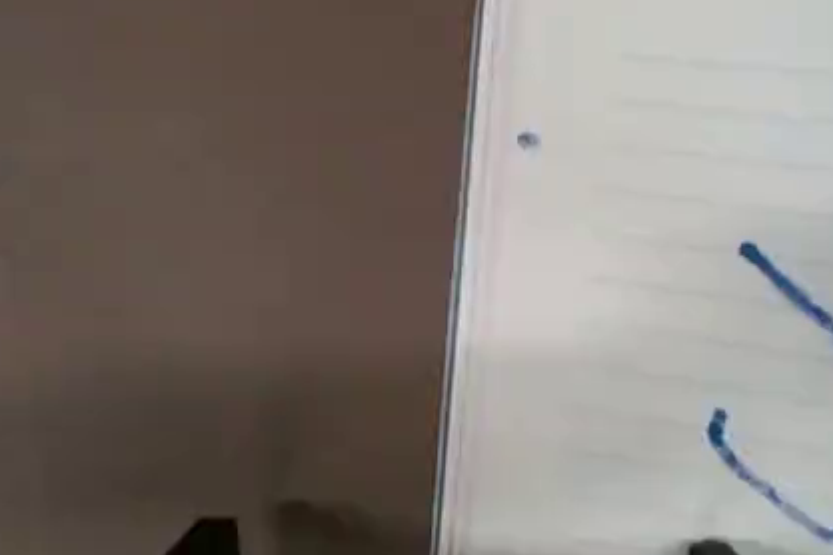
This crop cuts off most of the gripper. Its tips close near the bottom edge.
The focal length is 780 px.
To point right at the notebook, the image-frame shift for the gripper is up.
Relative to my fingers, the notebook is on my right.
